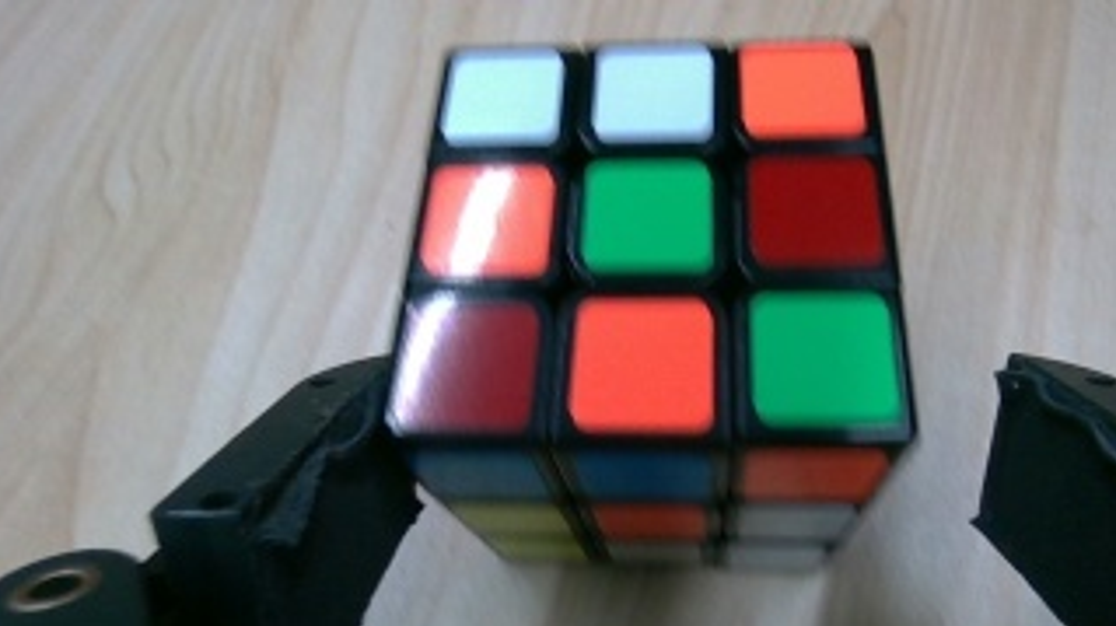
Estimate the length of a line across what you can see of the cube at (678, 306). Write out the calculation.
True size ≈ 5.2 cm
Edges: (404, 306), (897, 306)
Size in the image = 897 - 404 = 493 px
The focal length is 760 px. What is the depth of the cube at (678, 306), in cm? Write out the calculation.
Distance from the camera = focal length × true size / size in the image = 760 × 5.2 / 493 = 8.0 cm
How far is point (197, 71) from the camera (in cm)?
18.3
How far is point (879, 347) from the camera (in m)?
0.080
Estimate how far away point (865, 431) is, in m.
0.077
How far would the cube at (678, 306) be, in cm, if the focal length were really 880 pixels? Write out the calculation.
Distance from the camera = focal length × true size / size in the image = 880 × 5.2 / 493 = 9.3 cm
